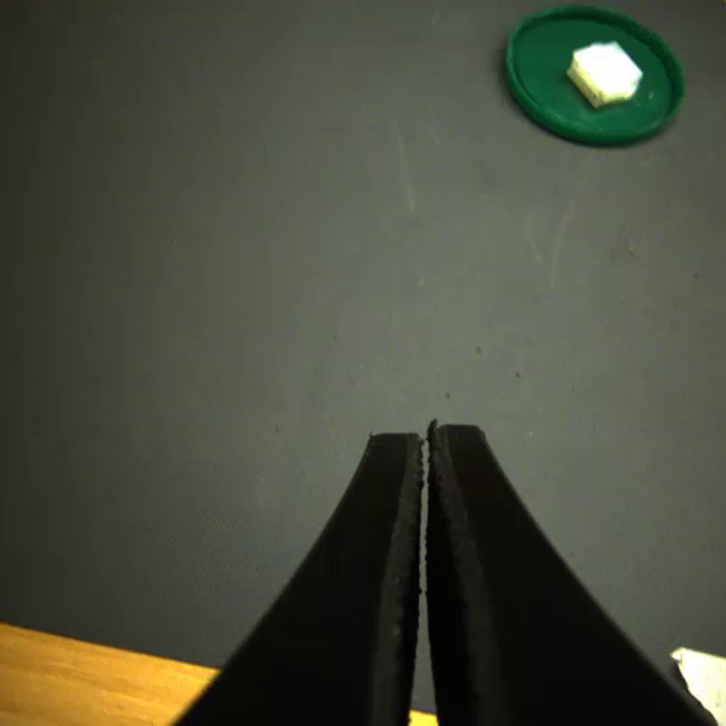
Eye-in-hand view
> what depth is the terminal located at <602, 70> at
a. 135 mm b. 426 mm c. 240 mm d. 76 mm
b
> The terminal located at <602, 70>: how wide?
29 mm
